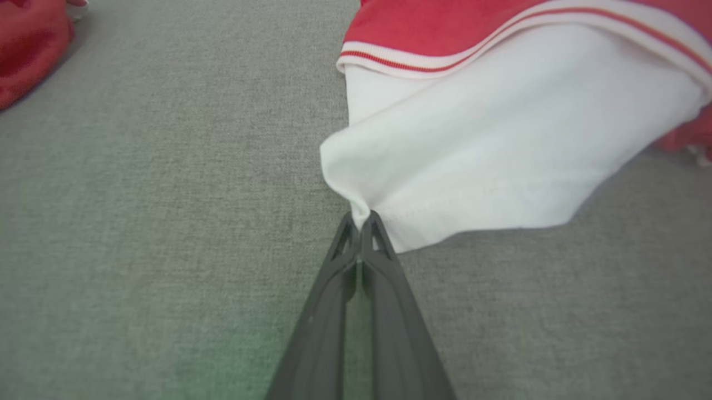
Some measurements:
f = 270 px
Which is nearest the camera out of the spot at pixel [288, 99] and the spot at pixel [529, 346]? the spot at pixel [529, 346]
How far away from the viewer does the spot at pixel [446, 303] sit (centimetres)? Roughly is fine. ~9 centimeters
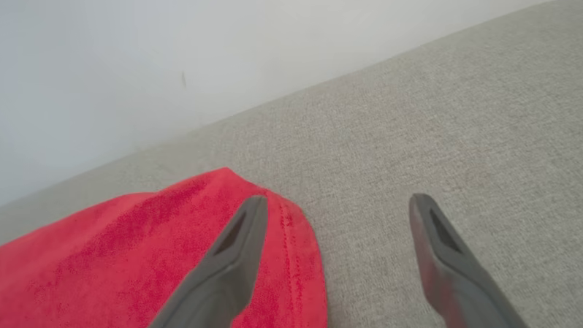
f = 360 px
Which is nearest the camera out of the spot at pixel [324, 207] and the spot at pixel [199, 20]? the spot at pixel [324, 207]
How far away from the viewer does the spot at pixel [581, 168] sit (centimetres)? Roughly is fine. ~17 centimeters
